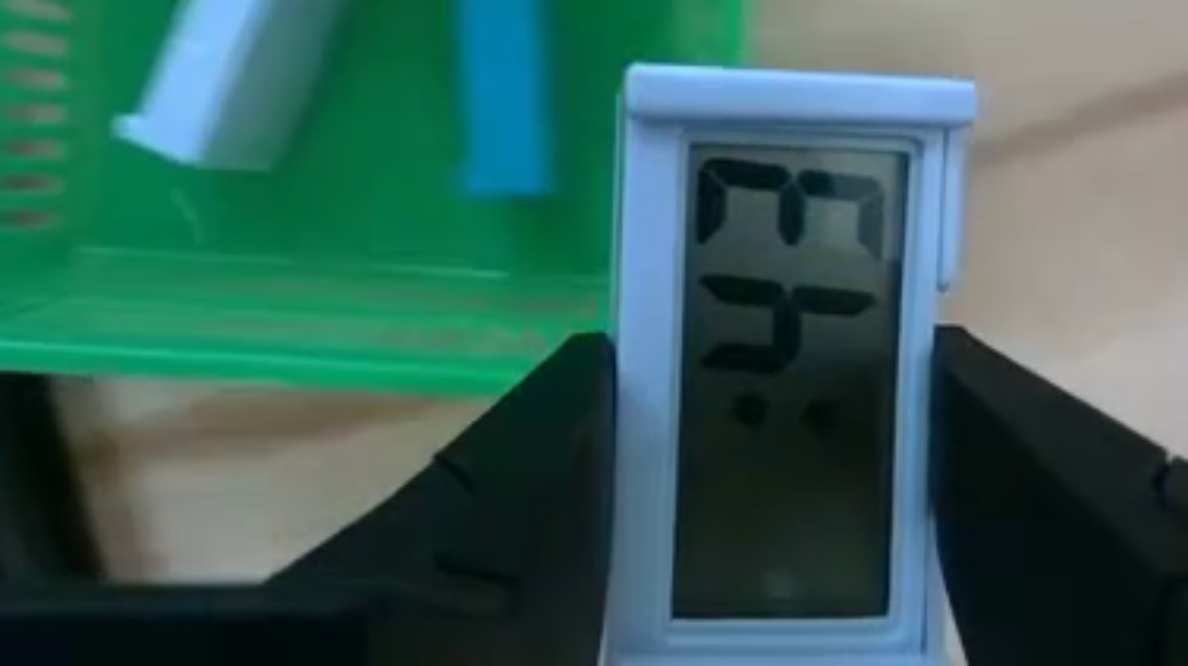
**Question:** What does the small display near column 793, row 227 measure across? A rough figure will do.
**Answer:** approx. 0.02 meters

**Question:** Figure out the length of the small display near column 793, row 227. A rough figure will do.
**Answer:** approx. 0.04 meters

